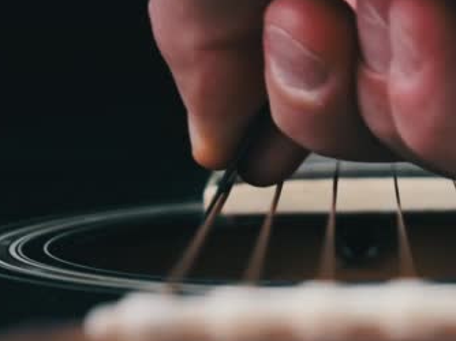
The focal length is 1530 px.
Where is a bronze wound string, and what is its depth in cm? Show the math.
Location: (331, 235)
Opposite edges: (326, 280), (337, 161)
Span in the image = sqrt((337 - 326)**2 + (280 - 161)**2) = 120 px
True span ~ 1.8 cm
Depth = focal length * true span / span in the image = 1530 * 1.8 / 120 = 22.9 cm
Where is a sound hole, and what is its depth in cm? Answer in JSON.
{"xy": [367, 246], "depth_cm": 24.4}
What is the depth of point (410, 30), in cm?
20.5
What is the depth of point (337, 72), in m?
0.220
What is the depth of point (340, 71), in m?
0.220
